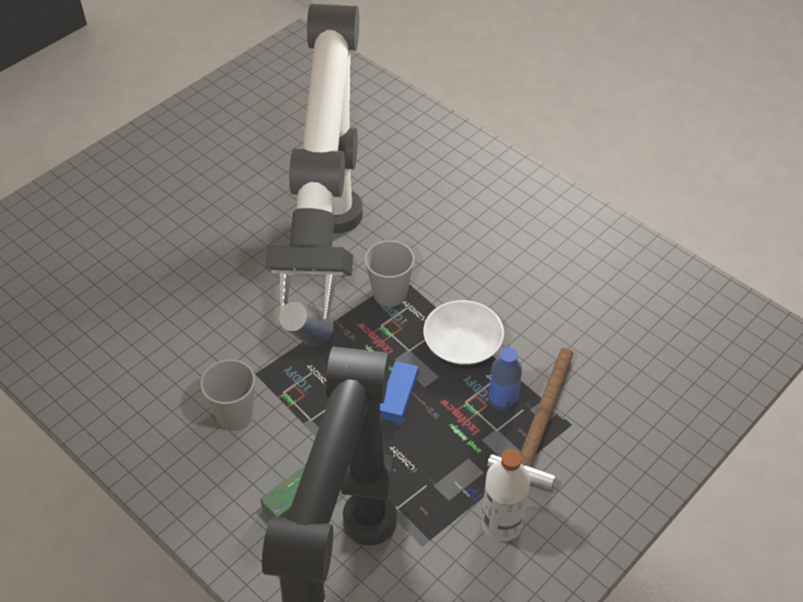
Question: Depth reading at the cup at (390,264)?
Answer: roughly 2.04 metres

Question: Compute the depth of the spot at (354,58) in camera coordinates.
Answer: roughly 2.50 metres

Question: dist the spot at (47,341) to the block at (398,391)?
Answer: roughly 0.66 metres

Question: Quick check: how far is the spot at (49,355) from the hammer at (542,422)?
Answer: roughly 0.90 metres

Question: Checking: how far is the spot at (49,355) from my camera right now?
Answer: roughly 1.96 metres

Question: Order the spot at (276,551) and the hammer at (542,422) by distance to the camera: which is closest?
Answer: the spot at (276,551)

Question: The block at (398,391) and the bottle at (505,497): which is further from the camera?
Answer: the block

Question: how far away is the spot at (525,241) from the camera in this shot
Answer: roughly 2.13 metres

